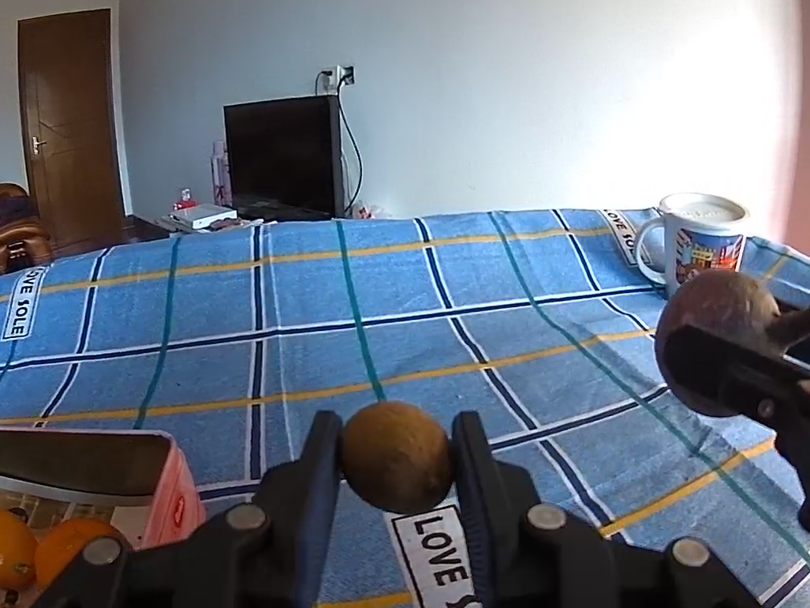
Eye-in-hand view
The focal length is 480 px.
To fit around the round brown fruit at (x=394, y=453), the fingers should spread 25mm.
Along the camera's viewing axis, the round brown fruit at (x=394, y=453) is 102mm out.
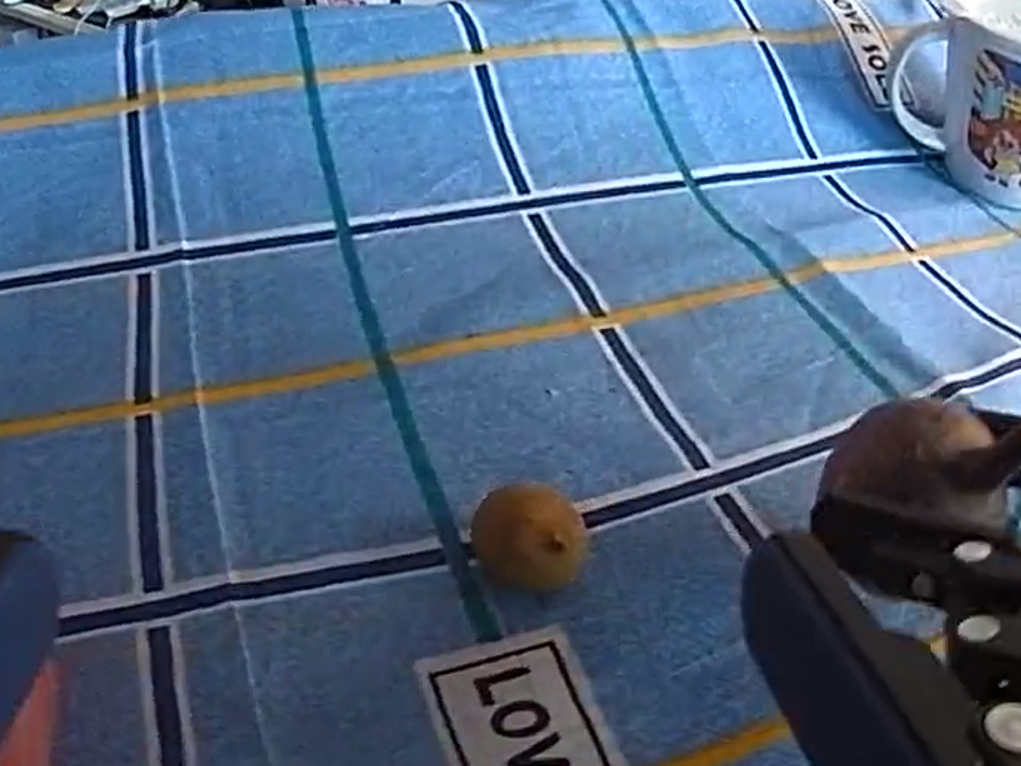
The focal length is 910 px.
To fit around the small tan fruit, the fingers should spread 28mm.
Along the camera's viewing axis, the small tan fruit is 208mm out.
